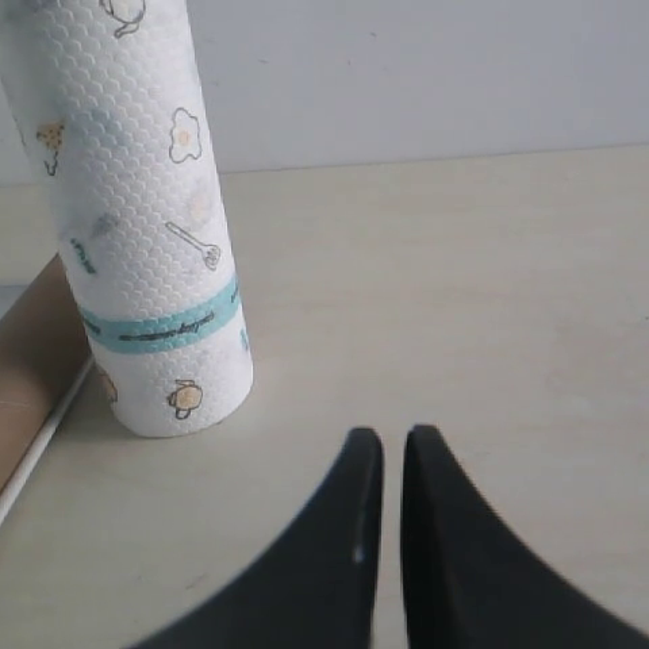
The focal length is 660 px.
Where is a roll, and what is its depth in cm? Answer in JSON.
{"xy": [131, 215], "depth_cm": 30.1}
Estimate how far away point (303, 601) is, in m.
0.066
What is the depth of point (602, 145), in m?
0.679
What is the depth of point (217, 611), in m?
0.064
